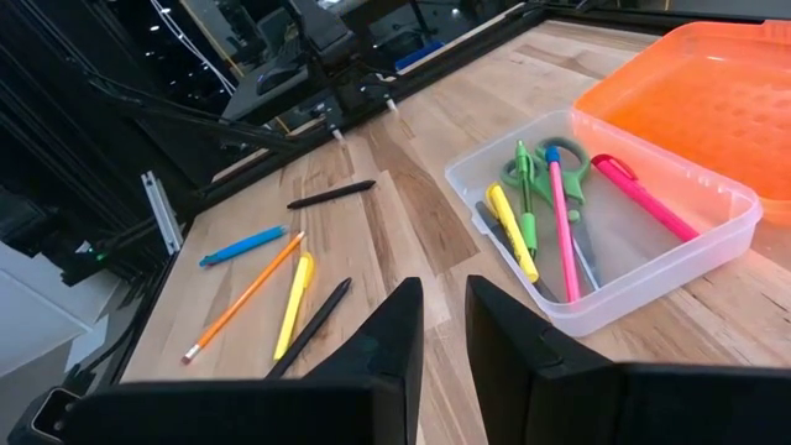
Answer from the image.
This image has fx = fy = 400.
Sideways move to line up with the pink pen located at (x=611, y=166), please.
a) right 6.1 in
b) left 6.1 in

a

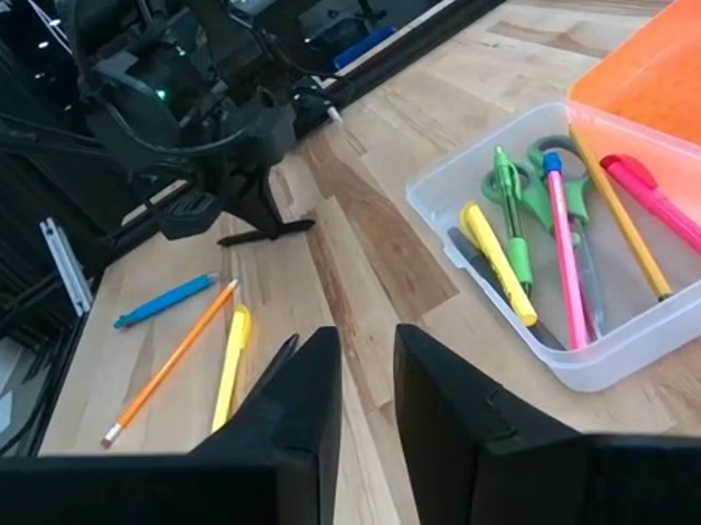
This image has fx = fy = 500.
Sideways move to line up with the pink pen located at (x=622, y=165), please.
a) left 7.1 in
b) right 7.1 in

b

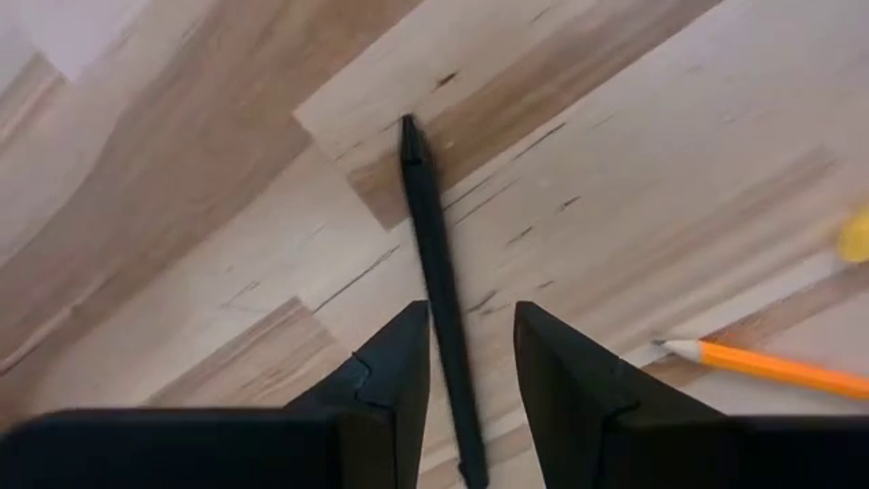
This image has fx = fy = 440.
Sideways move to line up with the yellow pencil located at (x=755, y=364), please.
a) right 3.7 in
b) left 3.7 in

a

